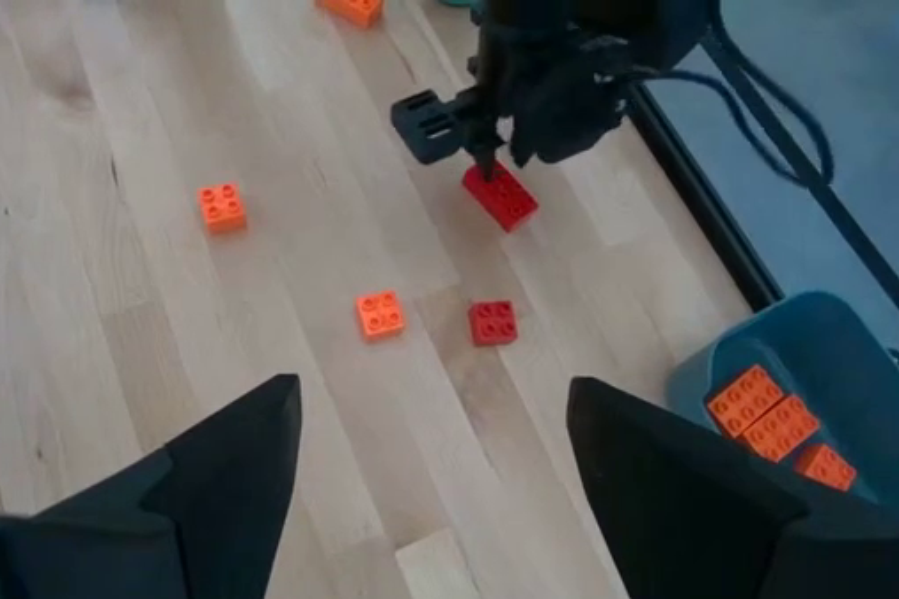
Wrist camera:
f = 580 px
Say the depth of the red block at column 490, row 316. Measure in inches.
18.2
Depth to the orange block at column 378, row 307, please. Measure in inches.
17.8
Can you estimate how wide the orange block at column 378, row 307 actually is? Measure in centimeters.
3.3
